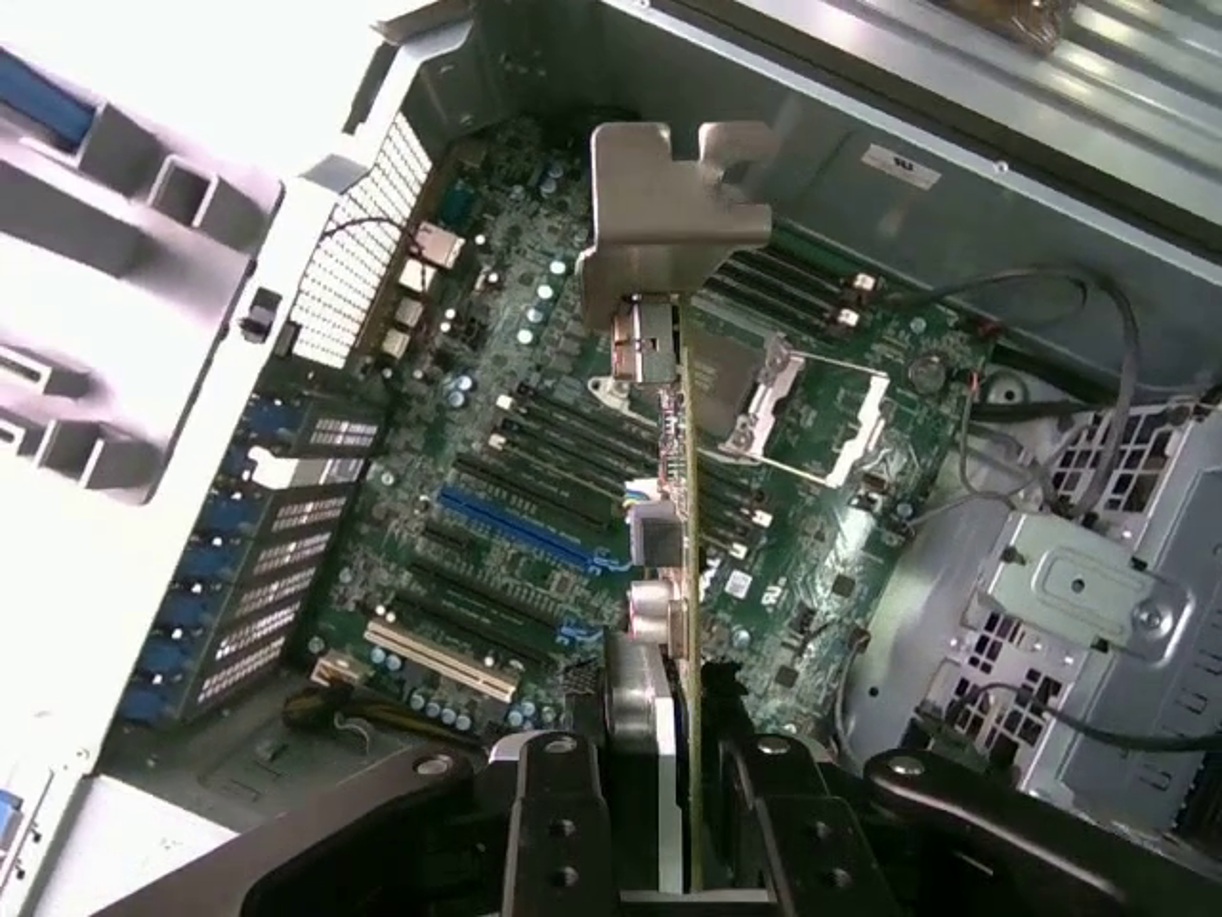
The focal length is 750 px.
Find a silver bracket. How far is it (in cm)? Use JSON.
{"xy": [673, 220], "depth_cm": 10.9}
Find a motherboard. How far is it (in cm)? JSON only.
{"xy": [482, 574], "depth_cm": 40.8}
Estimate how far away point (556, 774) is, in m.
0.097
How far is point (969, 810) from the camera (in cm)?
9.0
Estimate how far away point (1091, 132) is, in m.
0.437
